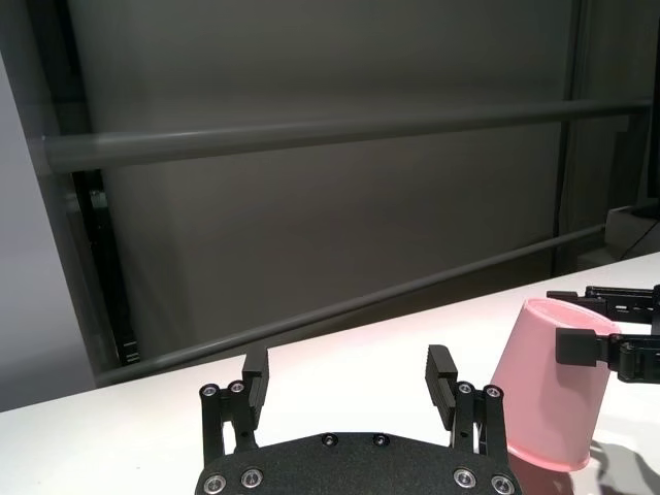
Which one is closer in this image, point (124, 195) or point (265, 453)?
point (265, 453)

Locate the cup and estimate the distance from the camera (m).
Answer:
(546, 396), 0.223 m

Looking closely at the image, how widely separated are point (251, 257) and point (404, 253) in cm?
43.2

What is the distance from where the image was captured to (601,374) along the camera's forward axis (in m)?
0.220

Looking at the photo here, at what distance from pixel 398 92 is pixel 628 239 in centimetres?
75.4

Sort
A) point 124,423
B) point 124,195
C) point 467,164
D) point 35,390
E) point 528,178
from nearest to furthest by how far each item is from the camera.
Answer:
point 124,423, point 35,390, point 124,195, point 467,164, point 528,178

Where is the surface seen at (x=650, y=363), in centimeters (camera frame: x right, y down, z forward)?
(15.0, 5.4, 18.5)

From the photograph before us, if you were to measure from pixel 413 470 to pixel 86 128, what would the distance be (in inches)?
33.61

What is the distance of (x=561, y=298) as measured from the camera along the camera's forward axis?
0.265 meters

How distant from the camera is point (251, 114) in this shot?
830 mm

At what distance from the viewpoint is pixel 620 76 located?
4.444 ft

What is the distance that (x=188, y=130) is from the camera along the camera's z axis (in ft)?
1.922

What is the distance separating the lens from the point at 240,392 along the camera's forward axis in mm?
138

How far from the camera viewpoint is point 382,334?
0.471 m

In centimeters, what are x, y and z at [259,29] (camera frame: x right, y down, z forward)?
(-13.4, -43.3, 79.9)

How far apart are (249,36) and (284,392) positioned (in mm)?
698

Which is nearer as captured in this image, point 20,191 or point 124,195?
point 20,191

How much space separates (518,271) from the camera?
133.4 cm
